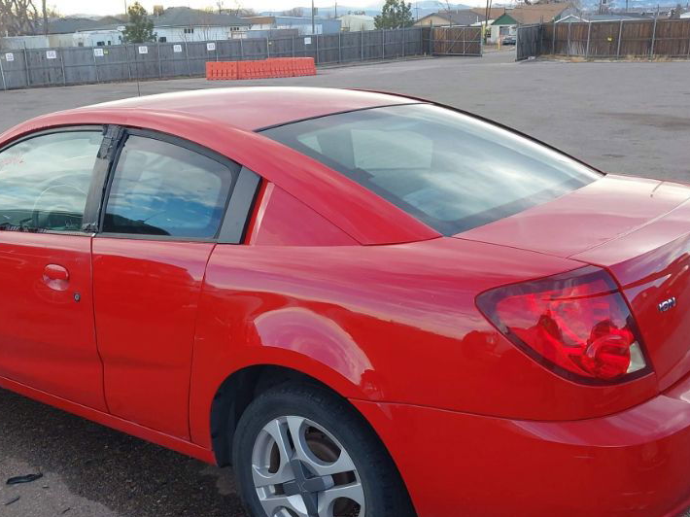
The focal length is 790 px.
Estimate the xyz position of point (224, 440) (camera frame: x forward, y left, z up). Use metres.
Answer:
(2.78, 0.44, -0.66)

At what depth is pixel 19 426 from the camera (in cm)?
376

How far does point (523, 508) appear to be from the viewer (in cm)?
212

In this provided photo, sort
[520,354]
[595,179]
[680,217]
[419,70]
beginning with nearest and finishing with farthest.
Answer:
[520,354], [680,217], [595,179], [419,70]

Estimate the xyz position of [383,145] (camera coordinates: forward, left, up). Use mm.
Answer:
(3015, -141, 424)

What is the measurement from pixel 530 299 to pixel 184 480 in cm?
186

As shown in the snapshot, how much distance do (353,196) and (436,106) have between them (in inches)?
55.0

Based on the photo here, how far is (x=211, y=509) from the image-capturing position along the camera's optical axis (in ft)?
9.94

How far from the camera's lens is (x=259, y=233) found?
2.56 metres

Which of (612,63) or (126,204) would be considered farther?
(612,63)

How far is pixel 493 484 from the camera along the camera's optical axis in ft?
6.99

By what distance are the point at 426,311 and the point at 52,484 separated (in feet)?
6.54

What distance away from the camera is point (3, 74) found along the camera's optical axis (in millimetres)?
36856

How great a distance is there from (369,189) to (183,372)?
0.91 metres

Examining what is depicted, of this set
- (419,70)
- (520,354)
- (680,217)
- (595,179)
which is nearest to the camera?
(520,354)

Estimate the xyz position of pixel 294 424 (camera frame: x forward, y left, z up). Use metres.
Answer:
(2.48, 0.16, -0.53)

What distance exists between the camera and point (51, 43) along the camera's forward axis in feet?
231

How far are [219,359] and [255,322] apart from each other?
222 mm

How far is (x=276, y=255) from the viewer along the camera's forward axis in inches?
97.7

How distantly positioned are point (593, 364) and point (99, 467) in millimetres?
2258

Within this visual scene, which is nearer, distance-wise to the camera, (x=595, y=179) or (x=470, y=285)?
(x=470, y=285)

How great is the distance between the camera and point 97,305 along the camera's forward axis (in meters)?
2.90

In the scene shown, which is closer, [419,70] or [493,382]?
[493,382]
